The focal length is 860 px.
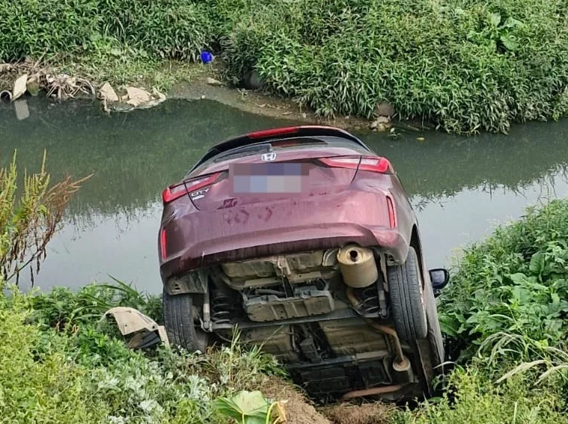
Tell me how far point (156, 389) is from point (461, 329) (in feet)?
7.21

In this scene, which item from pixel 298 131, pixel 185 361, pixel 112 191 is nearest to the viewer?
pixel 185 361

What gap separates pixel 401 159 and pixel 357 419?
4.78m

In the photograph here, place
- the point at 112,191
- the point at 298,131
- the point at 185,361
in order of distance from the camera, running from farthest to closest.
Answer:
1. the point at 112,191
2. the point at 298,131
3. the point at 185,361

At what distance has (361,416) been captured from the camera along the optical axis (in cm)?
477

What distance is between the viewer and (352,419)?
15.6 feet

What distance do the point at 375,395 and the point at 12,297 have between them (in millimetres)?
2113

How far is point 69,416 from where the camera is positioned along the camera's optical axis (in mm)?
3505

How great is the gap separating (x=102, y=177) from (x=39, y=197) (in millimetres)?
2758

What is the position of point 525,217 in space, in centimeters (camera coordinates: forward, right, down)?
(695, 195, 5)

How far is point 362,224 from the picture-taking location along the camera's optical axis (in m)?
4.32

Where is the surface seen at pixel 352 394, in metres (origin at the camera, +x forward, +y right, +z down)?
(4.97, 0.40, 1.06)

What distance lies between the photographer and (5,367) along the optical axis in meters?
3.40

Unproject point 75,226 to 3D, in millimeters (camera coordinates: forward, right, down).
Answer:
(7726, -1883, 136)

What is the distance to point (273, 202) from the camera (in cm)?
445

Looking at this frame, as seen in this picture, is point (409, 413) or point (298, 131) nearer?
point (409, 413)

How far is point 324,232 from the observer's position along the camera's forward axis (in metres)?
4.29

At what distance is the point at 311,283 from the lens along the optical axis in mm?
4464

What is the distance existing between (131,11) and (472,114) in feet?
15.6

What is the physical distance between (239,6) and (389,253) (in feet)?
27.1

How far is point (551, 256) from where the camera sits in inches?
230
